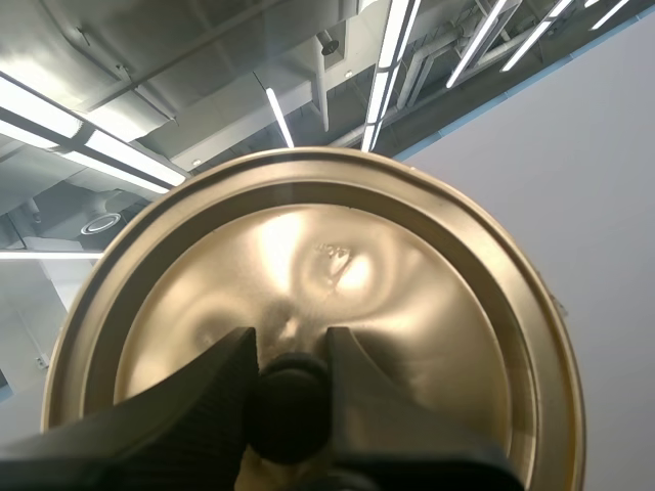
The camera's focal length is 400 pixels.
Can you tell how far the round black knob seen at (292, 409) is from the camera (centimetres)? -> approx. 11.0 cm
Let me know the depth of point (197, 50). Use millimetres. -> approx. 2004 mm
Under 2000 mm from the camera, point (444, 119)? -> no
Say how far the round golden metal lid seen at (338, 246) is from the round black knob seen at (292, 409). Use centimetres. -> approx. 5.7 cm
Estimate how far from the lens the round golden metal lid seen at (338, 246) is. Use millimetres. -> approx. 142 mm
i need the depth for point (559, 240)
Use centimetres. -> approx. 41.8 cm
